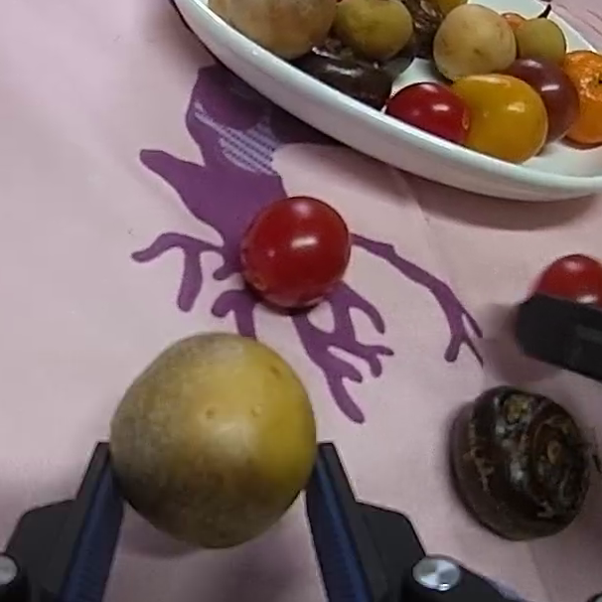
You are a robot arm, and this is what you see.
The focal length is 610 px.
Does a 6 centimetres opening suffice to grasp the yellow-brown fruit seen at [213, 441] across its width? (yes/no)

yes

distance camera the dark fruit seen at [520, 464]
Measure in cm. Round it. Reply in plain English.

The dark fruit seen at [520, 464] is at a depth of 14 centimetres.

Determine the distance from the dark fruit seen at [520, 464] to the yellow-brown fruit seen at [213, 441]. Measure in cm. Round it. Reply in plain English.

The Euclidean distance from the dark fruit seen at [520, 464] to the yellow-brown fruit seen at [213, 441] measures 9 centimetres.

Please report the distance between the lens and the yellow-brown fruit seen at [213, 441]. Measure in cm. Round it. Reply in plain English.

The yellow-brown fruit seen at [213, 441] has a depth from the camera of 10 centimetres.

